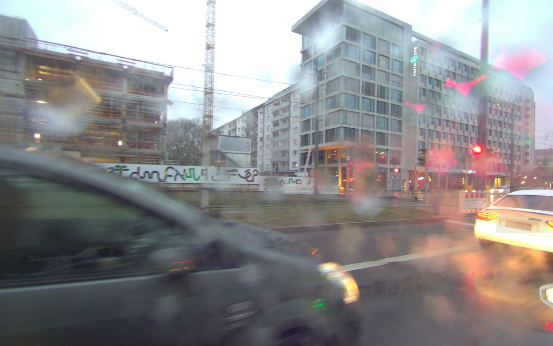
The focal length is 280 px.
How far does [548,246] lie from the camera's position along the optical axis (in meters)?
4.63

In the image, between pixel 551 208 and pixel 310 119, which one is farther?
pixel 310 119

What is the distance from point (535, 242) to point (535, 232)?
7.0 inches

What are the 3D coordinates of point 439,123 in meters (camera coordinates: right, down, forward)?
(36.86, -11.36, 65.00)

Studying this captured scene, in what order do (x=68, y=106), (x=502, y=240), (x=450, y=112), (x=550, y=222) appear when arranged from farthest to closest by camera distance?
(x=450, y=112) → (x=68, y=106) → (x=502, y=240) → (x=550, y=222)

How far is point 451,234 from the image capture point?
5.75 m

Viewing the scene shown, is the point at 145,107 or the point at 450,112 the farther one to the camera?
the point at 450,112

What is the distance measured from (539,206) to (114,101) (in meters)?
44.0

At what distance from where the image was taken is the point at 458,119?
69014 millimetres

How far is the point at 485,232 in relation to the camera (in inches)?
211

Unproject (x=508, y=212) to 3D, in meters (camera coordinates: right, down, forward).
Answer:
(4.16, 0.64, 5.14)

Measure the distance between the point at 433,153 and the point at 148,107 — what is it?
60.2 m

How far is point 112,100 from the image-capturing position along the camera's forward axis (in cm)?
3816

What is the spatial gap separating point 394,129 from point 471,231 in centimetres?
5940

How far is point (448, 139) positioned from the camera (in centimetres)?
6724

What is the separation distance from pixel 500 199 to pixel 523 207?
36cm

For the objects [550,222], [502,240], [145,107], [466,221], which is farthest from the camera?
[145,107]

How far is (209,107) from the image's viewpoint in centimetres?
963

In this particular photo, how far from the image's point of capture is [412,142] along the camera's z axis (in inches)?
2414

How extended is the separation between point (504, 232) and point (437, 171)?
65.9 meters

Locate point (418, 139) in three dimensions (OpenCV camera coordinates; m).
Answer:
(30.35, -7.46, 61.43)

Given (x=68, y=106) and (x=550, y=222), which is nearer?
(x=550, y=222)

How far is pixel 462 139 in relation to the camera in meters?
70.4
